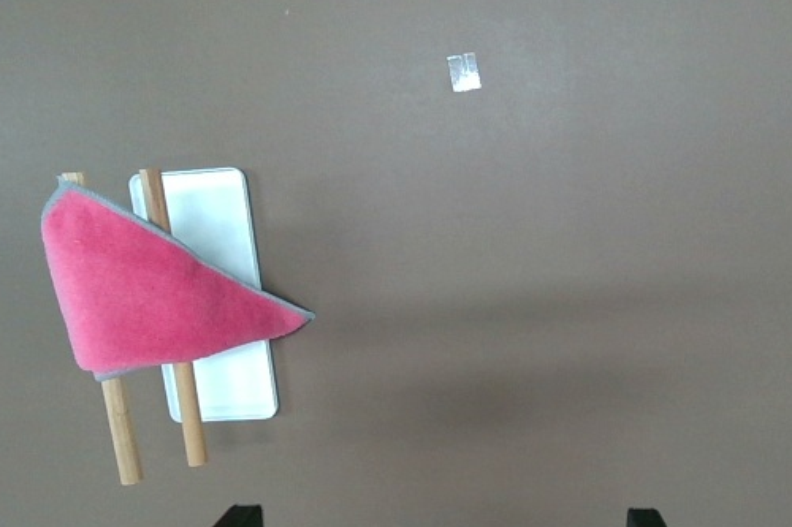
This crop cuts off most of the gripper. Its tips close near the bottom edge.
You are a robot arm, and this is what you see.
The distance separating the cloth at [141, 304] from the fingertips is 15.1 in.
